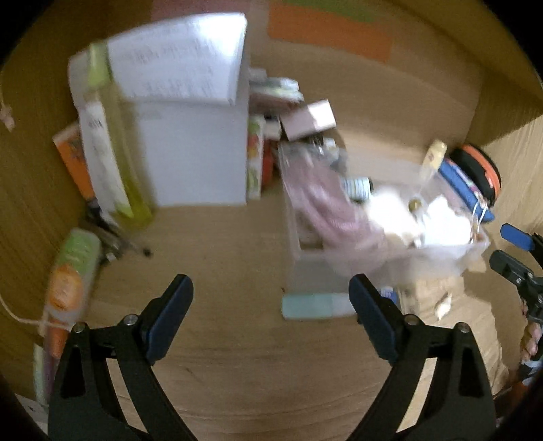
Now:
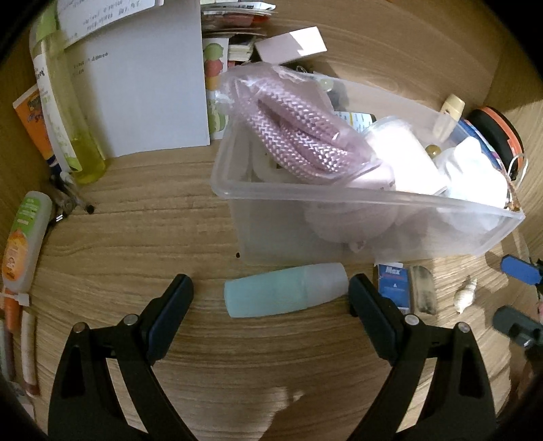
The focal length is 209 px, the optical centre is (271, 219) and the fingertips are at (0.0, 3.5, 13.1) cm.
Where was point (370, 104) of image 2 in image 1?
[368, 169]
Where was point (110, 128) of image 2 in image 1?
[157, 181]
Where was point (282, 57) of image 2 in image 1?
[302, 130]
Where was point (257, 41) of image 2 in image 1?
[282, 114]
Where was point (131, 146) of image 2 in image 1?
[175, 198]
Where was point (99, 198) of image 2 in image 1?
[153, 243]
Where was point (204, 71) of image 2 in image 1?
[247, 144]
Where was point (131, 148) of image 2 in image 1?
[175, 200]
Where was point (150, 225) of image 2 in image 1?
[206, 270]
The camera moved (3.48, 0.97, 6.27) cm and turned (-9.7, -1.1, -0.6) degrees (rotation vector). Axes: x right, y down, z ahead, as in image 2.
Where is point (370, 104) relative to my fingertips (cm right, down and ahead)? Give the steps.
In image 1: (368, 169)
Lens distortion: too large to triangulate
Depth by eye ≈ 18.0 cm
Right of the camera ≈ 10.6 cm
Down from the camera ≈ -12.3 cm
From the fingertips = (right, down, depth) − fingertips = (10.6, -12.3, 18.0) − (0.0, 3.5, 13.1) = (10.6, -15.8, 4.9) cm
Is that point where the fingertips would close? no
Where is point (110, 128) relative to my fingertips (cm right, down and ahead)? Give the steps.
In image 1: (157, 181)
Lens distortion: too large to triangulate
Depth by eye ≈ 15.8 cm
Right of the camera ≈ -17.3 cm
Down from the camera ≈ -9.7 cm
From the fingertips = (right, down, depth) − fingertips = (-17.3, -9.7, 15.8) − (0.0, 3.5, 13.1) = (-17.3, -13.2, 2.7) cm
Is that point where the fingertips would close? no
